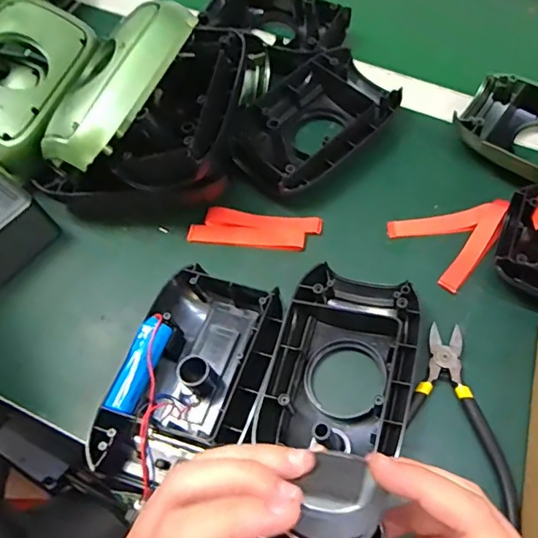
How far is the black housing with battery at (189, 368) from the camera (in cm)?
36.6
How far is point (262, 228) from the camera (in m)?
0.441
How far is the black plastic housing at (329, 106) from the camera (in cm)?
47.2
